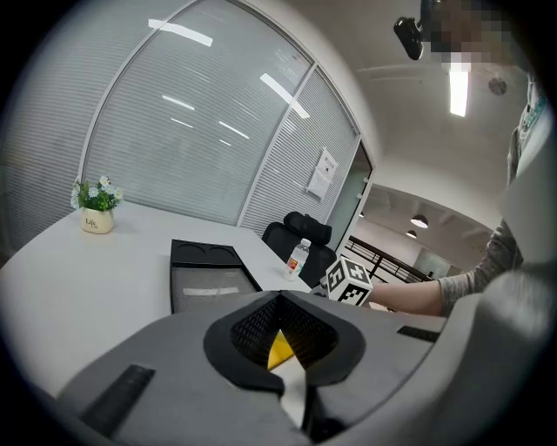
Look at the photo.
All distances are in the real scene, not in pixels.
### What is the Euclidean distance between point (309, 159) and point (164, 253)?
About 126.2 cm

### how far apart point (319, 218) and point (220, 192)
About 118.6 cm

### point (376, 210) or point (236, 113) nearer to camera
Point (236, 113)

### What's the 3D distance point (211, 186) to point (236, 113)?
About 50.5 cm

